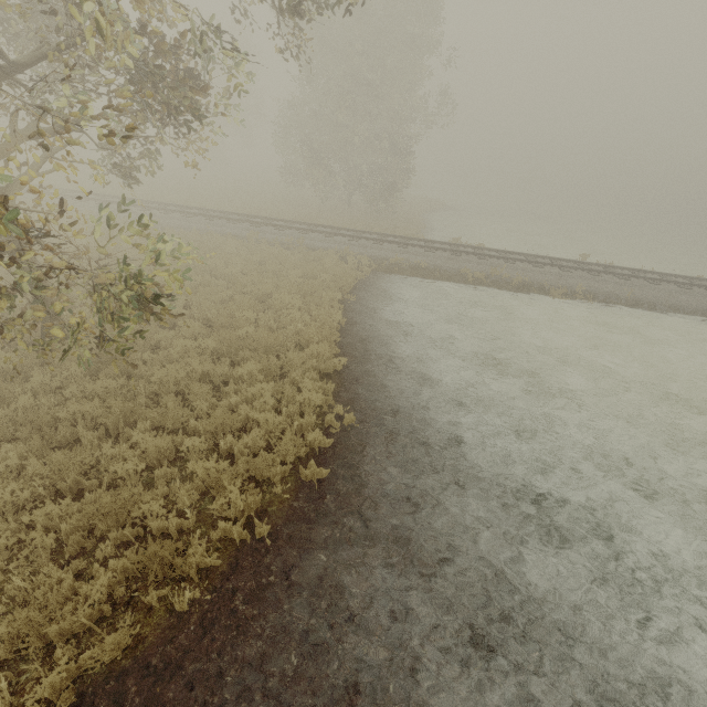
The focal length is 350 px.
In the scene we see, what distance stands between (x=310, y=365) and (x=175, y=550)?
4910mm

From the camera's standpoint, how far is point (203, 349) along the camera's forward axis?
911 cm

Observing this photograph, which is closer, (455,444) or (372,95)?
(455,444)

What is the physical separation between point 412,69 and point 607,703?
29912mm

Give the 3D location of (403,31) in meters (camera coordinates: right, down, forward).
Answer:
(3.02, -19.37, 21.27)

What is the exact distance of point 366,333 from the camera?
11.6m

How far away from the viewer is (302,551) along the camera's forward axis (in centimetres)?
527

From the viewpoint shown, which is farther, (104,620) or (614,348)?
(614,348)

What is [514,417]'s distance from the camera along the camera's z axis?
8.77 m

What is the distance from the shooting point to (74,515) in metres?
4.95

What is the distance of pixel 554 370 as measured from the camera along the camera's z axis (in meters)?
11.2

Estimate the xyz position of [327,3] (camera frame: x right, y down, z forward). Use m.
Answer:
(-0.55, -7.41, 7.50)

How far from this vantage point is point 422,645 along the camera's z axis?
14.7ft

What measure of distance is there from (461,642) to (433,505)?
199cm

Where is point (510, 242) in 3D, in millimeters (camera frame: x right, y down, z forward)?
(12538, -8843, 28156)

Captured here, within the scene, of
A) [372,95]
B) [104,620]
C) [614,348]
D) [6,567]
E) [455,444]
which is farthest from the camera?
[372,95]

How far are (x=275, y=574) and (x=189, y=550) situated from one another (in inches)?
48.2

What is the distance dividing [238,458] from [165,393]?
8.57 ft

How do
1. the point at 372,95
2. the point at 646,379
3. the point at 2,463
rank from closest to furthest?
the point at 2,463 → the point at 646,379 → the point at 372,95

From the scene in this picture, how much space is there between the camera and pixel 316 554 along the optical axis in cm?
527

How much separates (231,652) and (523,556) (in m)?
4.42

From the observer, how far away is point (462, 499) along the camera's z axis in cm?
643

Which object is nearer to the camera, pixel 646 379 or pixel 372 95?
pixel 646 379
